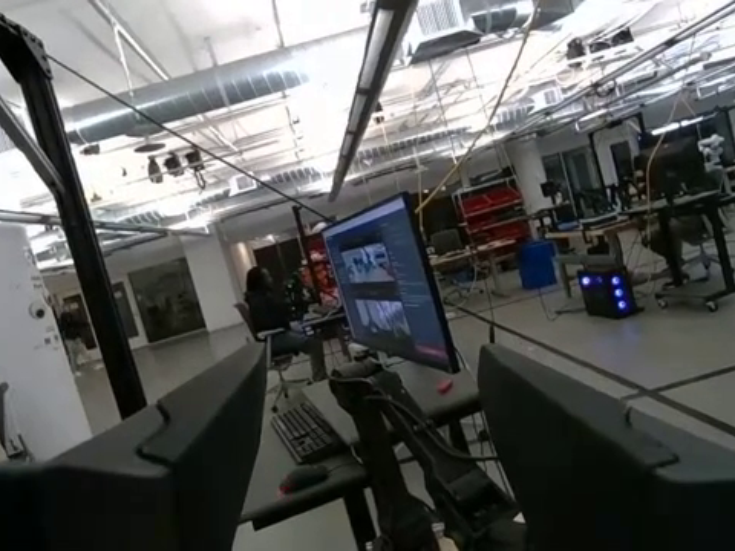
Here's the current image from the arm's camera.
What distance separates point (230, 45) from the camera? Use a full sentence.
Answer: Looking through the camera, point (230, 45) is about 4.40 m away.
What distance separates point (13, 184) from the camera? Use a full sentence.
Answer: Looking through the camera, point (13, 184) is about 4.06 m away.
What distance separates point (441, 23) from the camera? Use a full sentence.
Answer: Looking through the camera, point (441, 23) is about 4.60 m away.
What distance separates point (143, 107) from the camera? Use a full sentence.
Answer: Looking through the camera, point (143, 107) is about 4.47 m away.
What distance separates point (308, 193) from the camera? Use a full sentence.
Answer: Looking through the camera, point (308, 193) is about 6.12 m away.
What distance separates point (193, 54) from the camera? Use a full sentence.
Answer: Looking through the camera, point (193, 54) is about 4.34 m away.
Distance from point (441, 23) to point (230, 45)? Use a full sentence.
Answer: Going straight from point (230, 45) to point (441, 23) covers 1.94 m.
